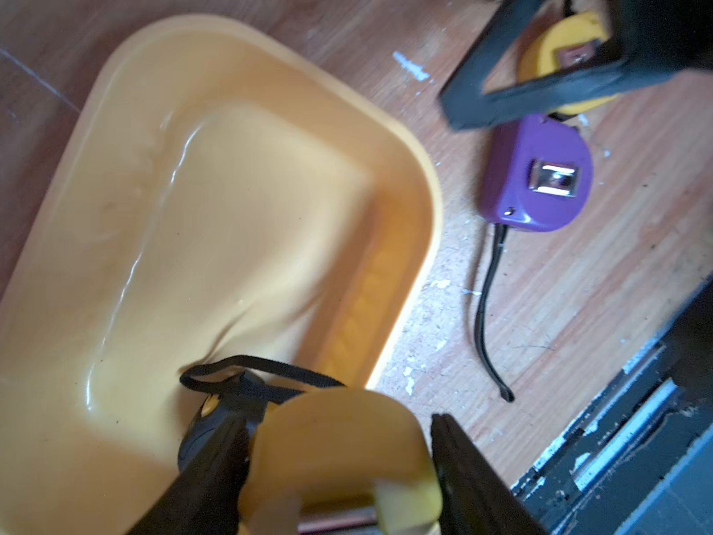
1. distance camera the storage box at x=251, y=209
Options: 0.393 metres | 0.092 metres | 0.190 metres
0.190 metres
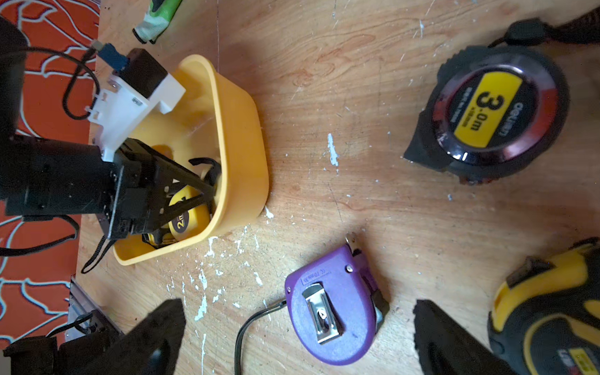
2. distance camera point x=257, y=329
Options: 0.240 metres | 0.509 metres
0.240 metres
